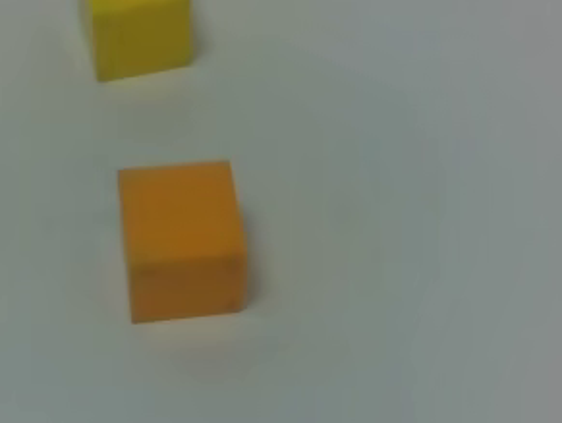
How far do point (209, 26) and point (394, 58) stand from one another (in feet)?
0.264

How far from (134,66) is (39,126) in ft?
0.157

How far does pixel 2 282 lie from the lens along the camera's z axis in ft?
1.367

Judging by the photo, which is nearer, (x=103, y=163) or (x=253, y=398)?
(x=253, y=398)

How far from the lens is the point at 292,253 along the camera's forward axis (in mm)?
437

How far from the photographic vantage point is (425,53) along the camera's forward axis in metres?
0.512

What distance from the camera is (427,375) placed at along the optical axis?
1.342ft

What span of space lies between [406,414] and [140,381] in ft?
0.295

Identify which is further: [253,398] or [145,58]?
[145,58]

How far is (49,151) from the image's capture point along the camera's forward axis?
459 millimetres

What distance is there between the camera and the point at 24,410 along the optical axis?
385 mm

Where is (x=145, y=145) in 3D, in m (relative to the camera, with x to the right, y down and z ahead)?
(-0.054, -0.026, 0.465)

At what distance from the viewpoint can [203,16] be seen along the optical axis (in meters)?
0.515

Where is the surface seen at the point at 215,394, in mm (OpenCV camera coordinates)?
(-22, 62, 396)

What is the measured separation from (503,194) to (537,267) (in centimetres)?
3.6

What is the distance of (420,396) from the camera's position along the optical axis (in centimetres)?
40.3

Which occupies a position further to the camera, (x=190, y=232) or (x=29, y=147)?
(x=29, y=147)

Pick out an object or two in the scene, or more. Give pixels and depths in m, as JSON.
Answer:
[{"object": "yellow cube", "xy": [134, 4], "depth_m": 0.458}]
